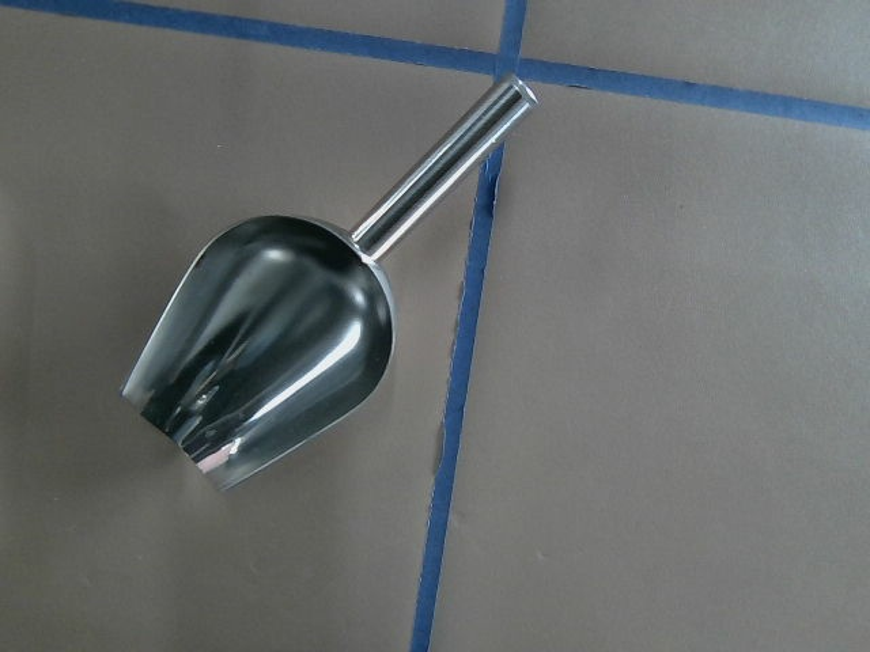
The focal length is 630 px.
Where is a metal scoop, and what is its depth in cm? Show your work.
Location: (269, 342)
Edges: (171, 437), (524, 84)
Size in the image = √((524 - 171)² + (437 - 84)²) = 499 px
True size ≈ 23.4 cm
Depth = focal length × true size / size in the image = 630 × 23.4 / 499 = 29.5 cm
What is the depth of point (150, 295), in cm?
32.0
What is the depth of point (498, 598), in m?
0.341
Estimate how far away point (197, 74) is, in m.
0.306
